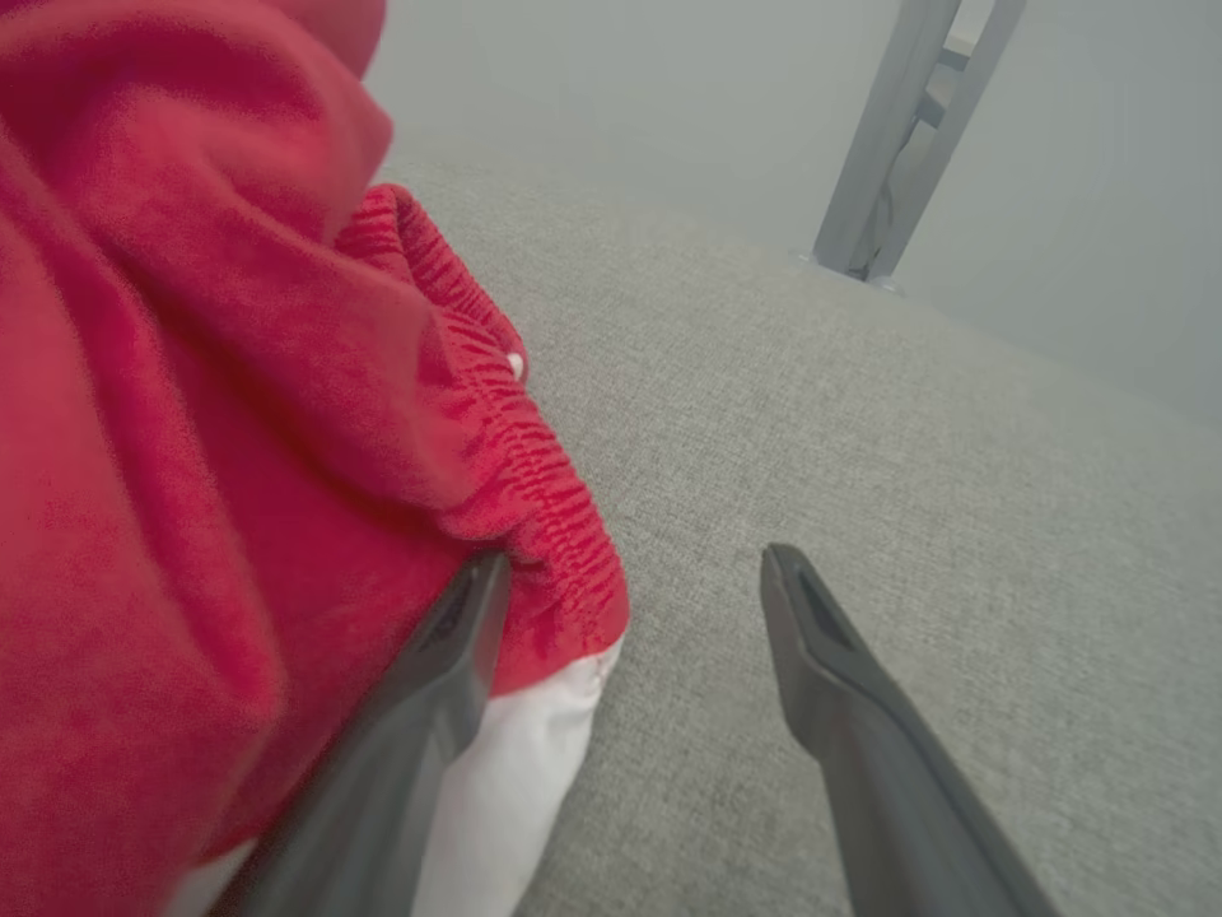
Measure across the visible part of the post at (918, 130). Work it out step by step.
True span ≈ 7.4 cm
Endpoints: (866, 105), (955, 148)
Span in the image = √((955 − 866)² + (148 − 105)²) = 99 px
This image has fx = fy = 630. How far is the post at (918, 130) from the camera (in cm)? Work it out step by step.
Distance = focal length × true span / span in the image = 630 × 7.4 / 99 = 47.1 cm
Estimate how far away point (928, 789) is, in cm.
6.4
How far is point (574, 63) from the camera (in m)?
0.557
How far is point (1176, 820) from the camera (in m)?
0.124
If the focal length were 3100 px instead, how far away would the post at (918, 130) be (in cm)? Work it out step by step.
Distance = focal length × true span / span in the image = 3100 × 7.4 / 99 = 231.7 cm
